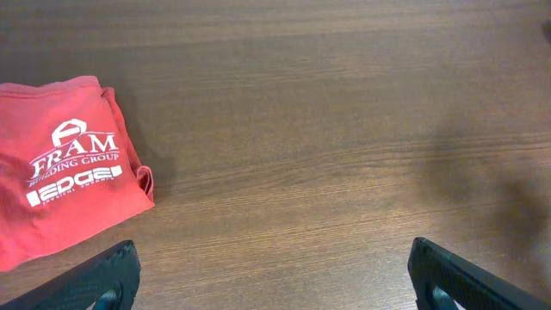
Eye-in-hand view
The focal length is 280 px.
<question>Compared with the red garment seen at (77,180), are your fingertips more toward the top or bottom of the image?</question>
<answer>bottom</answer>
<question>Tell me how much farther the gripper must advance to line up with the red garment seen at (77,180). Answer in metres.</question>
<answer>0.181 metres</answer>
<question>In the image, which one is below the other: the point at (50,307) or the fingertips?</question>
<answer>the point at (50,307)</answer>
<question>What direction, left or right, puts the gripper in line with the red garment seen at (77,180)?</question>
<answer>left</answer>
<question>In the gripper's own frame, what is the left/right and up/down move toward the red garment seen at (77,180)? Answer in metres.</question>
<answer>left by 0.211 metres and down by 0.081 metres</answer>
